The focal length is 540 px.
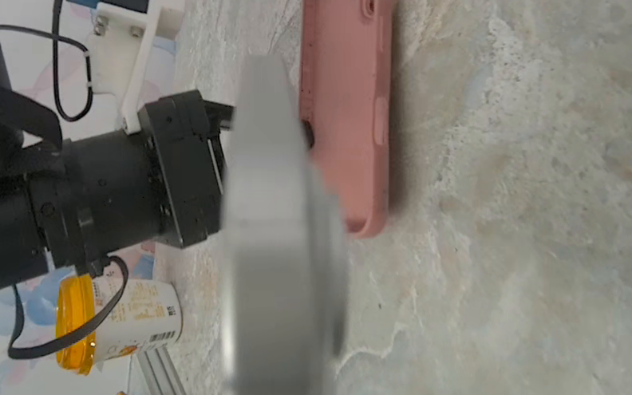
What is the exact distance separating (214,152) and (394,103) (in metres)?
0.095

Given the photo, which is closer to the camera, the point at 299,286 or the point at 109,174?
the point at 299,286

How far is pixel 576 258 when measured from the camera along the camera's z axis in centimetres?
20.2

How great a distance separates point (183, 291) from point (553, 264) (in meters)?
0.422

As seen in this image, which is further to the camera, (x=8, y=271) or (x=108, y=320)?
(x=108, y=320)

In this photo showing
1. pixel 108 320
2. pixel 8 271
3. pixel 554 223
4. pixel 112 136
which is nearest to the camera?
pixel 554 223

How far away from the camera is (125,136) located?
26.0 cm

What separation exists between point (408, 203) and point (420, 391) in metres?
0.083

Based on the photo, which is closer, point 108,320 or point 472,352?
point 472,352

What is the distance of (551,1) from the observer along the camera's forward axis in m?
0.204

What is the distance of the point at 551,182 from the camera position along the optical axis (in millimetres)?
208

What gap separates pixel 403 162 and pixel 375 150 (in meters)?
0.016

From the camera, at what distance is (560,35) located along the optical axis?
20.2 cm

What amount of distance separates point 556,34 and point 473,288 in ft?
0.333

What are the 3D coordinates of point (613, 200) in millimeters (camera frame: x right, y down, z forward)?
(97, 0, 190)

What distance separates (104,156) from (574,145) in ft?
0.655

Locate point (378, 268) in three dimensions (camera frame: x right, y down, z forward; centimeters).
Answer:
(3.1, 3.4, 29.3)

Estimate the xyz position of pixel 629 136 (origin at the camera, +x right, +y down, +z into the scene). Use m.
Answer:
(0.100, -0.020, 0.185)

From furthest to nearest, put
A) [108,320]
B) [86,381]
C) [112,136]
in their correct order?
[86,381], [108,320], [112,136]

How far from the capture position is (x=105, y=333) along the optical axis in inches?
20.10

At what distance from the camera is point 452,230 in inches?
9.78

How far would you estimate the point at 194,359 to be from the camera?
1.738ft

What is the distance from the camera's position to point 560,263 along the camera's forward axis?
207mm
